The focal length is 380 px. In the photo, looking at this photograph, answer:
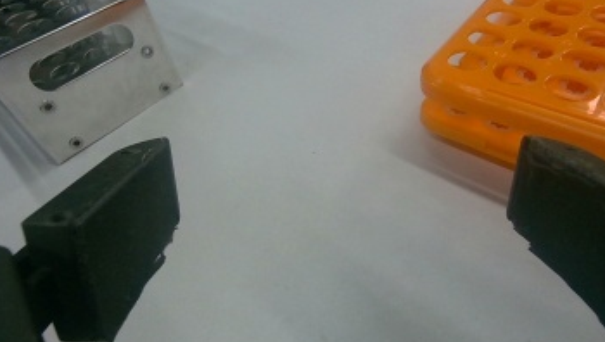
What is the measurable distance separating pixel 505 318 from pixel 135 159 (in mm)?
142

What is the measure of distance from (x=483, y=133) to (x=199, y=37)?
0.263m

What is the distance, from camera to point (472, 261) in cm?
16.0

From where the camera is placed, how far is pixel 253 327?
15.9 centimetres

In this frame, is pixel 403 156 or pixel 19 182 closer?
pixel 403 156

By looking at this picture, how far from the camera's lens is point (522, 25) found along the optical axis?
187 millimetres

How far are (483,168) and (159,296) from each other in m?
0.170

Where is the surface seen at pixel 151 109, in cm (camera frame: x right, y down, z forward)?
(-11.0, -4.5, 27.6)

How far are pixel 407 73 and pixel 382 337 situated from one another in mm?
175

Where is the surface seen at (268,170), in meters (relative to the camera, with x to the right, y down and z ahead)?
(-0.019, -0.001, 0.217)

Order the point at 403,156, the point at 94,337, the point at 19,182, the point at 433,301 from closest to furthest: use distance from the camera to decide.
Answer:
the point at 94,337 < the point at 433,301 < the point at 403,156 < the point at 19,182

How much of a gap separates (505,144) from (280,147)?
0.121m

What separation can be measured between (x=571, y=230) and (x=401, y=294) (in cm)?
9.5

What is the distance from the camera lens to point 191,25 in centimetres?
35.7

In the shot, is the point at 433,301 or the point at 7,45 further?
the point at 7,45

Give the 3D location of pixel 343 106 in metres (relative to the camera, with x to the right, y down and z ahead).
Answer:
(0.027, -0.042, 0.243)

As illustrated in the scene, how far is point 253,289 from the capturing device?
0.171m

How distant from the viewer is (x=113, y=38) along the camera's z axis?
251 millimetres

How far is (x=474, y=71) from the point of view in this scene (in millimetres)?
169

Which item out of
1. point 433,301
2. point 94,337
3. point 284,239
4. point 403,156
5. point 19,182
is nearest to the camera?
point 94,337

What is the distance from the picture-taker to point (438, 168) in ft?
0.645

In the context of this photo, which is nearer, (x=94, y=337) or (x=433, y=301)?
(x=94, y=337)

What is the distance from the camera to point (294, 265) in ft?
0.573
